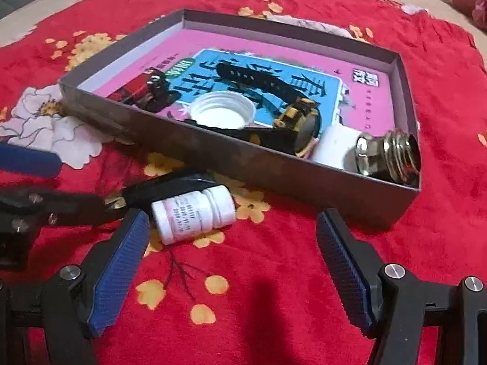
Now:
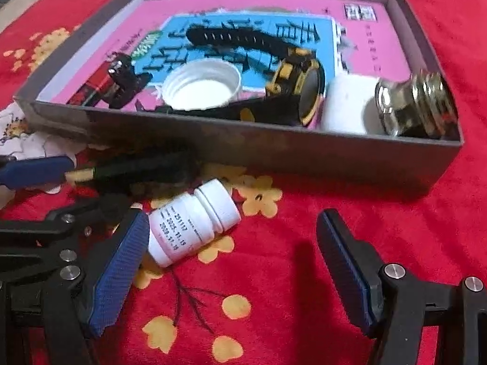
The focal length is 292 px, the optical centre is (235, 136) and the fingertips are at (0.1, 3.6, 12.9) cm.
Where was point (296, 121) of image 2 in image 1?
[292, 153]
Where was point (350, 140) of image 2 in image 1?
[331, 172]
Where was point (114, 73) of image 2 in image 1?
[151, 84]
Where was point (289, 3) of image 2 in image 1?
[307, 59]
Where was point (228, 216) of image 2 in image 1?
[227, 215]
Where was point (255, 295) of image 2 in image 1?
[234, 278]
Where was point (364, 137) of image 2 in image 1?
[341, 171]
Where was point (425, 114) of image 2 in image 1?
[390, 162]
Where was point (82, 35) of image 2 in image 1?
[124, 45]
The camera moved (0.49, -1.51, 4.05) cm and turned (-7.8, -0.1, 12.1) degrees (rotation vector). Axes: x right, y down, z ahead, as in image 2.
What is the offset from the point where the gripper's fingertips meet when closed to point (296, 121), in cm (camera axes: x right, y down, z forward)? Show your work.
In image 1: (292, 153)
Lens distortion: small
With the camera's turn undone = (292, 153) rotated by (7.8, 0.1, -12.1) degrees = (291, 101)
Shift in y = 101 − 121 = -20 px
Pixels from centre = 101 − 136 = -35 px
Depth = (focal length × move down − pixels from centre × move ahead) / shift = (292 × (-1.51) − (-35) × 4.05) / (-20) = (-440.92 − (-141.75)) / (-20) = -299.17 / (-20) = 15.0 cm
Right of the camera = (x − centre x) × depth / focal length = (296 − 235) × 15.0 / 292 = 3.1 cm
Down from the camera = (y − centre y) × depth / focal length = (121 − 136) × 15.0 / 292 = -0.8 cm
Offset = (right, down, depth) − fingertips = (3.1, -0.8, 15.0) − (0.1, 3.6, 12.9) = (3.0, -4.4, 2.1) cm
Between the fingers? no
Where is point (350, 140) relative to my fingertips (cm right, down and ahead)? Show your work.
In image 1: (331, 172)
Lens distortion: small
With the camera's turn undone = (331, 172) rotated by (7.8, 0.1, -12.1) degrees = (333, 111)
Shift in y = 111 − 140 = -29 px
Pixels from centre = 111 − 136 = -25 px
Depth = (focal length × move down − pixels from centre × move ahead) / shift = (292 × (-1.51) − (-25) × 4.05) / (-29) = (-440.92 − (-101.25)) / (-29) = -339.67 / (-29) = 11.7 cm
Right of the camera ≈ 4.9 cm
Down from the camera ≈ 0.2 cm
Offset = (right, down, depth) − fingertips = (4.9, 0.2, 11.7) − (0.1, 3.6, 12.9) = (4.8, -3.4, -1.2) cm
Between the fingers? no
